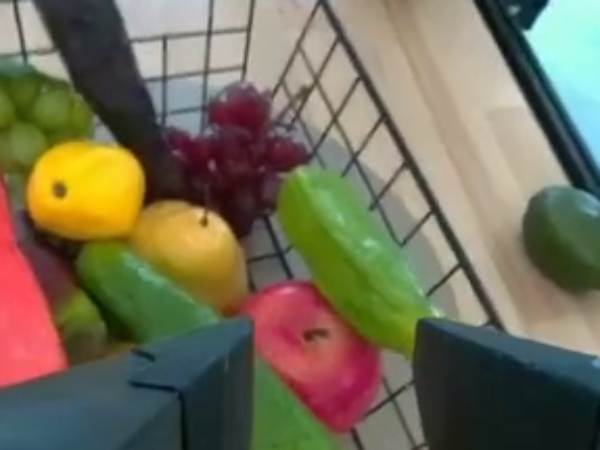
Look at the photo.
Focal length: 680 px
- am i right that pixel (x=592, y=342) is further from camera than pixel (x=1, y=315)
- yes
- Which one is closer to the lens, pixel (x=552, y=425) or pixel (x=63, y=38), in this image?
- pixel (x=552, y=425)
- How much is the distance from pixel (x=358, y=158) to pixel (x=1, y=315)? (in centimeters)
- approx. 29.9 cm
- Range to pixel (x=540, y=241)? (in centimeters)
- approx. 46.3 cm
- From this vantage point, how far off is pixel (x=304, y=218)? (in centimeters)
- approx. 34.3 cm
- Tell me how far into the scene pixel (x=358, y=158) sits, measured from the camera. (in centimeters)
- approx. 50.4 cm
